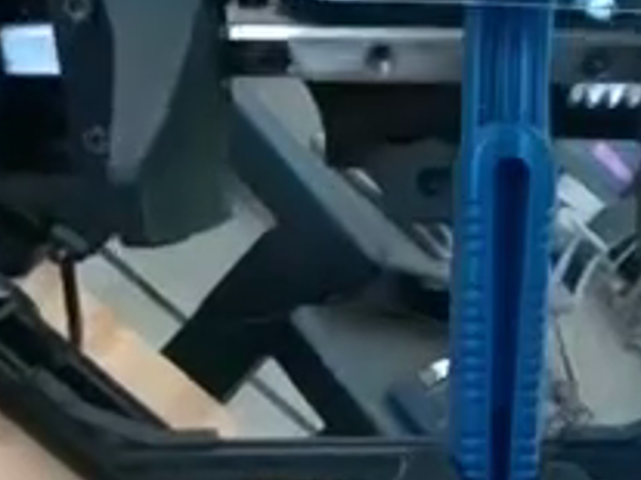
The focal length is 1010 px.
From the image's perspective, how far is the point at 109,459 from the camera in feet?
1.907

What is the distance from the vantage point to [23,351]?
0.610m

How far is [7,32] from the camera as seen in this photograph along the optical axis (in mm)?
211

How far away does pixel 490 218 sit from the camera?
9.4 centimetres

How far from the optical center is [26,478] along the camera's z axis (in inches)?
22.00

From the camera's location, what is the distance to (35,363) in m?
0.609

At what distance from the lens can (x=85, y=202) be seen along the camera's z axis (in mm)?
208
